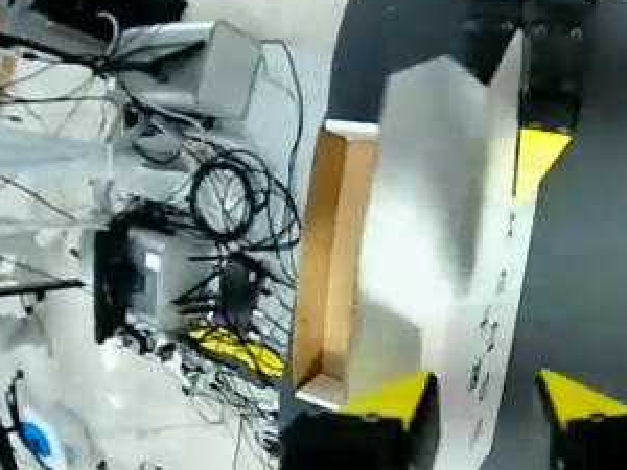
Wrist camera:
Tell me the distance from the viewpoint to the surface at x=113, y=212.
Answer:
Roughly 136.1 centimetres
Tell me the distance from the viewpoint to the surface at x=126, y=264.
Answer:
Roughly 108.2 centimetres
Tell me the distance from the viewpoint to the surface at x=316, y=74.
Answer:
Roughly 108.4 centimetres
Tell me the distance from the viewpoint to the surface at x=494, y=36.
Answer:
Roughly 14.8 centimetres
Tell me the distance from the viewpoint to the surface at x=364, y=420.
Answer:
Roughly 9.4 centimetres
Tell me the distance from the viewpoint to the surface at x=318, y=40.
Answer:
Roughly 119.0 centimetres
